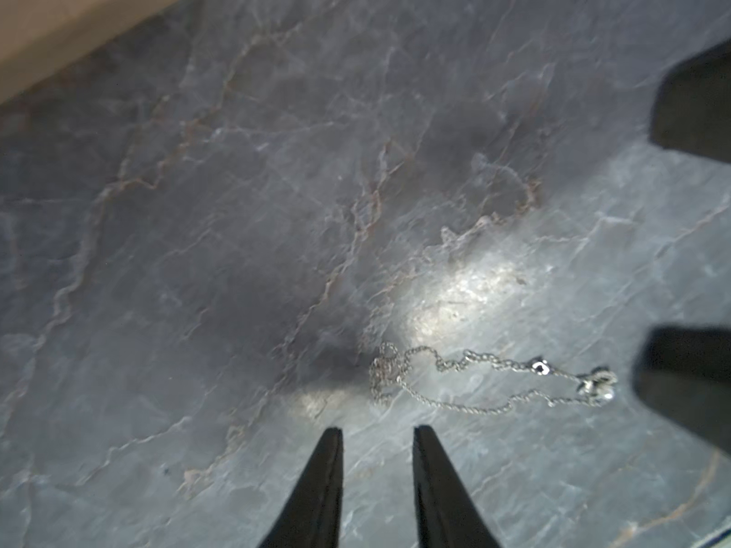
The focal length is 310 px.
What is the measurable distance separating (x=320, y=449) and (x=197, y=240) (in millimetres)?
70

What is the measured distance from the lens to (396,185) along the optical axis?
10.2cm

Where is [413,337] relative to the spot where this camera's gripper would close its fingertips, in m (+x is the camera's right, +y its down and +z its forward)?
(0.015, -0.027, 0.018)

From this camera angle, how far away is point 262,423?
116 millimetres

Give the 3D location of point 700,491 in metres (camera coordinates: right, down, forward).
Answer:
(0.163, 0.099, 0.146)

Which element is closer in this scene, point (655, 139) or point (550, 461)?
point (655, 139)

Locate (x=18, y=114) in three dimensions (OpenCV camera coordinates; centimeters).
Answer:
(-9.8, -4.2, 8.9)

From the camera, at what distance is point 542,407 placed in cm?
12.6

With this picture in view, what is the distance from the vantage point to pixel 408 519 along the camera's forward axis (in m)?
0.13

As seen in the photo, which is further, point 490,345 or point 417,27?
point 490,345

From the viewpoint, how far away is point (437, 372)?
118 millimetres

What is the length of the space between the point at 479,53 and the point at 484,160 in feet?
0.10

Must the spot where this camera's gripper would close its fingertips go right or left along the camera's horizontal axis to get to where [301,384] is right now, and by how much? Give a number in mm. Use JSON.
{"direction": "left", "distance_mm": 26}

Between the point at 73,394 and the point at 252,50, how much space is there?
120 millimetres

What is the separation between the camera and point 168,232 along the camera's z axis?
9.9 cm

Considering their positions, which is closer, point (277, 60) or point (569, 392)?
point (277, 60)

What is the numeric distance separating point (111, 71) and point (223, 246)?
0.176 feet

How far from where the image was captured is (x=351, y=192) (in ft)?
0.33

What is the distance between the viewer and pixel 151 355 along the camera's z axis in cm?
10.7

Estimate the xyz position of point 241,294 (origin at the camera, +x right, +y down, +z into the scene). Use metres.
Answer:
(-0.042, 0.007, 0.105)

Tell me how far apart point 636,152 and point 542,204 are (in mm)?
38

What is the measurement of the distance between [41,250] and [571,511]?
0.23 m

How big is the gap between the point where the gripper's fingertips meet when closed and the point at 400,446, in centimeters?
3.4

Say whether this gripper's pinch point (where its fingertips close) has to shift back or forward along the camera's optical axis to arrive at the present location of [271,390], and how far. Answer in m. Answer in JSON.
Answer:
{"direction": "forward", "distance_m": 0.018}

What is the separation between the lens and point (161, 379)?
109mm
